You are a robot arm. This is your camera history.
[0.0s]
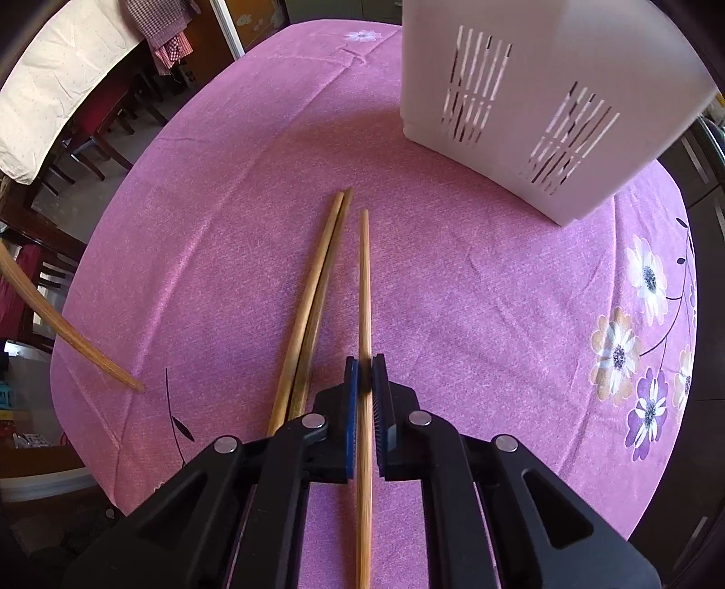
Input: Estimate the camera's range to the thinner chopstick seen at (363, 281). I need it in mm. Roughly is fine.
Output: roughly 140mm
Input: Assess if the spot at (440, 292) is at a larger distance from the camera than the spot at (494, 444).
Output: yes
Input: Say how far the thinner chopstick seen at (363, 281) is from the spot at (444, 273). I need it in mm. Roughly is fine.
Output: roughly 44mm
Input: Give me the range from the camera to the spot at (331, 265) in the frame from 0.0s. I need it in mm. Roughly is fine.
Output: roughly 149mm
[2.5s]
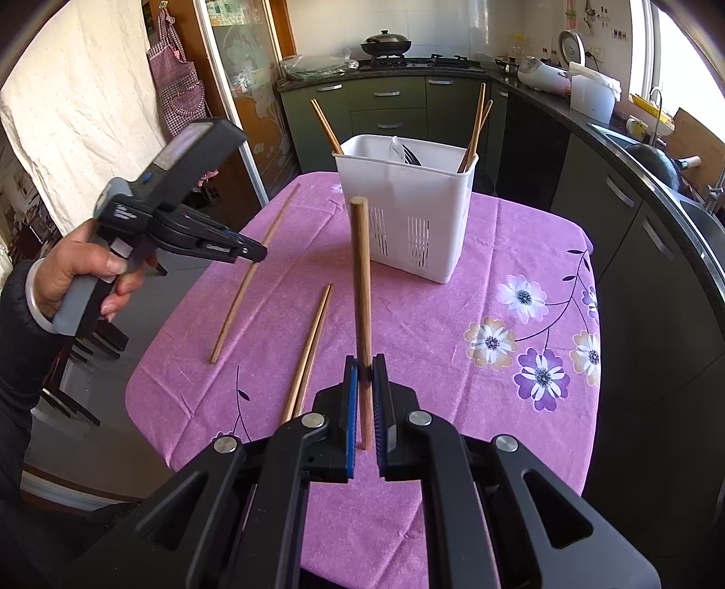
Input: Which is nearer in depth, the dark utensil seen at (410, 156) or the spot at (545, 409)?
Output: the spot at (545, 409)
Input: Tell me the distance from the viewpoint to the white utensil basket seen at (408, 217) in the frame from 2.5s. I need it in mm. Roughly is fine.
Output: roughly 282mm
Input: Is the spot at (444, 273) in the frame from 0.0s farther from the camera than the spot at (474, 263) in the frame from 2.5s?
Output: no
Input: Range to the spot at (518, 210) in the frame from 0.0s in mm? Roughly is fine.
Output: roughly 151mm
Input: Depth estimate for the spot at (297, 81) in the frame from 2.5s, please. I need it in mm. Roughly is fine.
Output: roughly 1310mm
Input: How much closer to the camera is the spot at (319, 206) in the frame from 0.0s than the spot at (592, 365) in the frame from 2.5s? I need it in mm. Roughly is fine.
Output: 82mm
